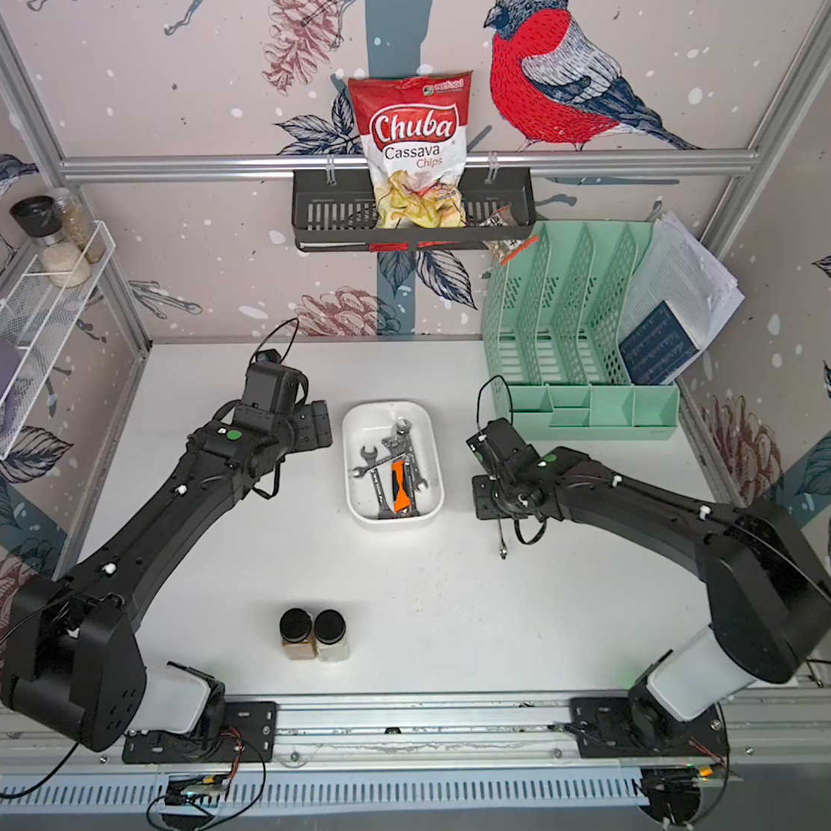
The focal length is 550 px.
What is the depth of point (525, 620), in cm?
84.6
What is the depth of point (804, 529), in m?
0.882
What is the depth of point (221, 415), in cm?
65.0
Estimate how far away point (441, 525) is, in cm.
94.5
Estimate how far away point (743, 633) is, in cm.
45.9
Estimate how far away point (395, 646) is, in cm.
82.2
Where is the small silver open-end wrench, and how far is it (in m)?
(362, 471), 1.005 m
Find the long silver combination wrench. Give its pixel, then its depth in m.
(383, 514), 0.962 m
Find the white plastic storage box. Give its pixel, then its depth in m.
(393, 454), 1.025 m
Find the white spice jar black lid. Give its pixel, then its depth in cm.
(331, 633), 73.2 cm
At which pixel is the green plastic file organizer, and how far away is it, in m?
(554, 370), 1.179 m
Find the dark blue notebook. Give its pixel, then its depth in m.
(661, 343), 1.040 m
